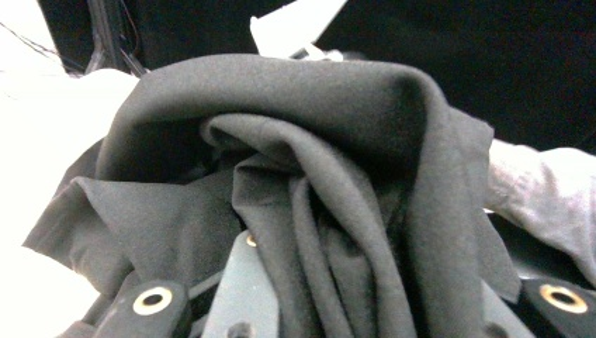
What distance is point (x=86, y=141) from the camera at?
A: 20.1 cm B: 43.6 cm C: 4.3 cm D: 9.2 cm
B
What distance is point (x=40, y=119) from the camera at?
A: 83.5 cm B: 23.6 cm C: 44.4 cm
C
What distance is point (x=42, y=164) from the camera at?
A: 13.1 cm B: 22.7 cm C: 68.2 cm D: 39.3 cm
D
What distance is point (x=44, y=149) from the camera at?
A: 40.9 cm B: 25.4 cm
A
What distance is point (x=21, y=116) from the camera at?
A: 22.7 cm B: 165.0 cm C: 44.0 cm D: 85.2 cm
C
